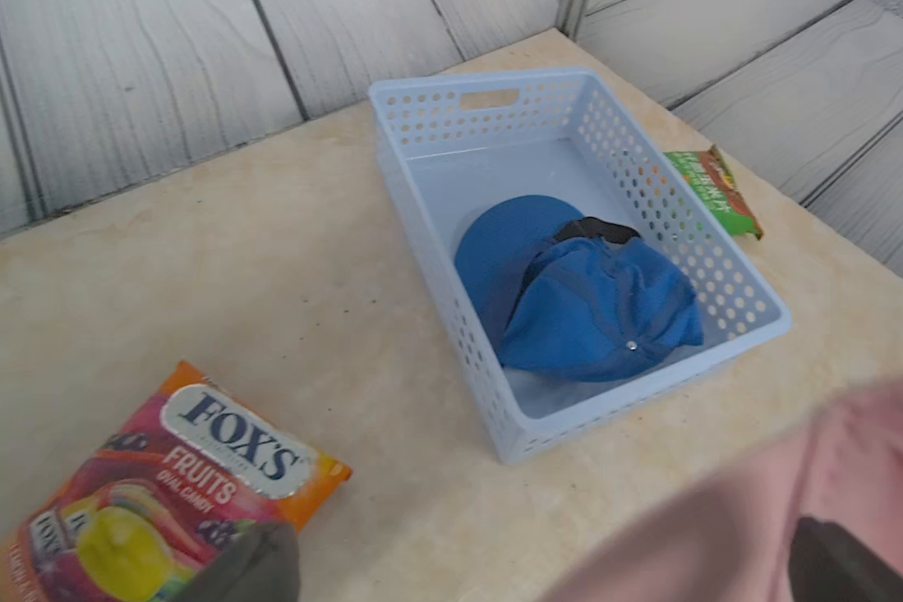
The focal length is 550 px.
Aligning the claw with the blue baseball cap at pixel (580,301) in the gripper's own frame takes 4 centimetres to the right and 15 centimetres down.
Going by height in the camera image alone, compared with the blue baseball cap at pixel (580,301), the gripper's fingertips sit lower.
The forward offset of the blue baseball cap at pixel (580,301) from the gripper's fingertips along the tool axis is 28 centimetres.
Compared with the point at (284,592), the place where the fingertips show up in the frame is higher.
